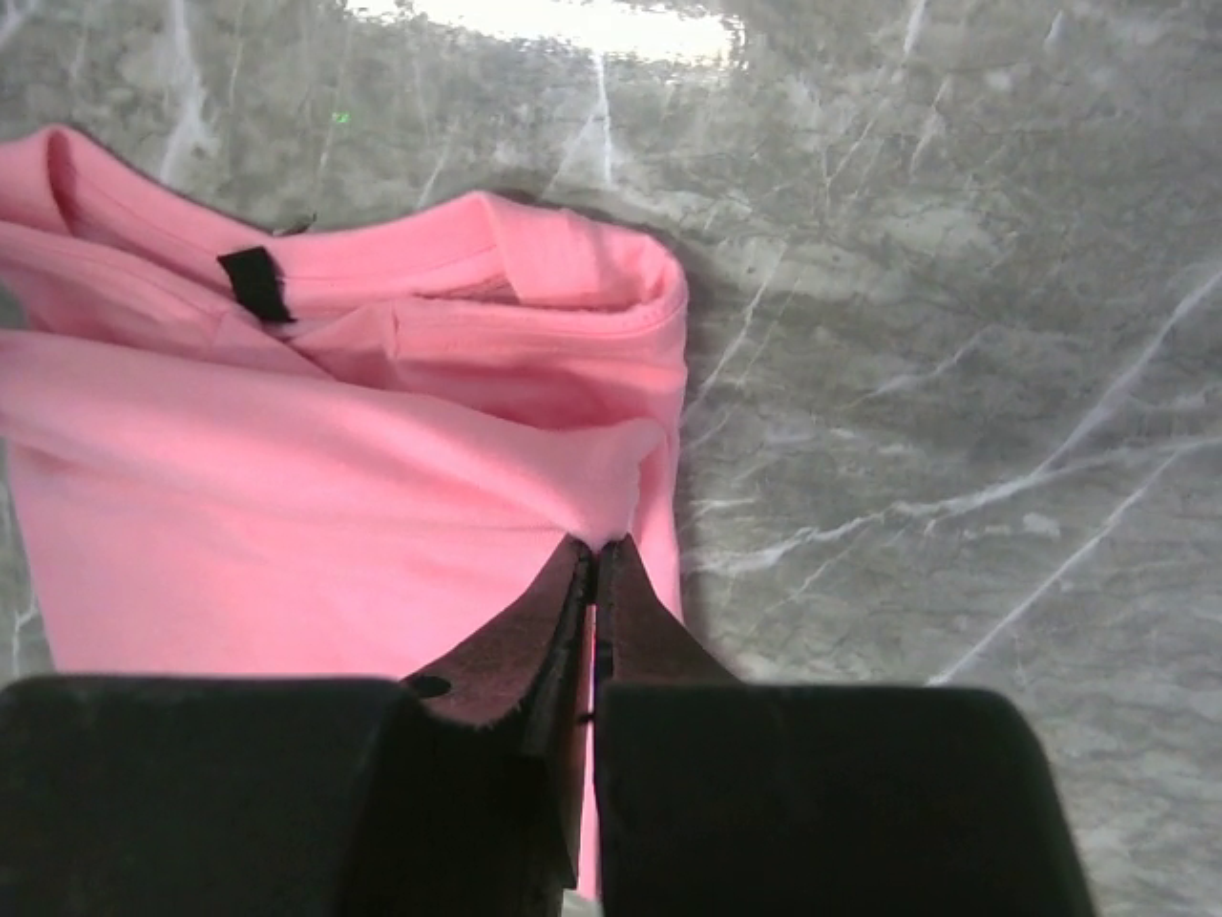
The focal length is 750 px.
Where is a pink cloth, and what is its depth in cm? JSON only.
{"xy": [312, 497], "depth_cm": 19.0}
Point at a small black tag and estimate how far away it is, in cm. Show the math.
Pixel: (252, 272)
Edges: (241, 251), (275, 323)
Size in the image = √((275 − 241)² + (323 − 251)²) = 80 px
Real size ≈ 2.0 cm
Depth = focal length × real size ÷ size in the image = 750 × 2.0 ÷ 80 = 18.8 cm
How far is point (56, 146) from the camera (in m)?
0.205
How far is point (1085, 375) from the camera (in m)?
0.162
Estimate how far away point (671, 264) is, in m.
0.168
